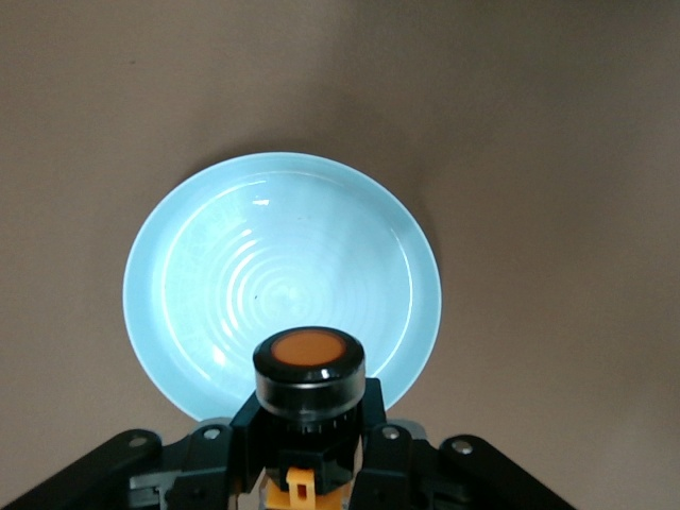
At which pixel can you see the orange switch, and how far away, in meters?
(307, 367), 0.118 meters

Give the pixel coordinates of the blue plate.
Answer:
(267, 267)

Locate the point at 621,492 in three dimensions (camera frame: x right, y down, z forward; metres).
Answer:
(0.220, 0.185, 0.325)

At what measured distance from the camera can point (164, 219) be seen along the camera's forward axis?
227 mm

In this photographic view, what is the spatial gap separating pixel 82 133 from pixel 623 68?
0.304 metres

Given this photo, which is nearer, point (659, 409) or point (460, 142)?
point (460, 142)

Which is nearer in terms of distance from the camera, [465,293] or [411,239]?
[411,239]

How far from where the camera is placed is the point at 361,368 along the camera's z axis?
0.124 m

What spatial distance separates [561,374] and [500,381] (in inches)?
1.73

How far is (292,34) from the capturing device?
0.215 meters

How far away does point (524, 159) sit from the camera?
24.3 cm

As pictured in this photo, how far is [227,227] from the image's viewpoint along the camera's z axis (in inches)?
9.31

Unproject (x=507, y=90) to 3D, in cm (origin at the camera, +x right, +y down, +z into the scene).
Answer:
(9.3, -9.5, 23.1)

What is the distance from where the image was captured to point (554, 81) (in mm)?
231

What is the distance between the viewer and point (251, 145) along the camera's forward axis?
0.230 m

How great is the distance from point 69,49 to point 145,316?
14.8 centimetres

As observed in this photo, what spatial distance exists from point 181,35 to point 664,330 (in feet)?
1.171

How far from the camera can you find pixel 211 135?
0.227m

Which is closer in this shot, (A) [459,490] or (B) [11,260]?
(A) [459,490]
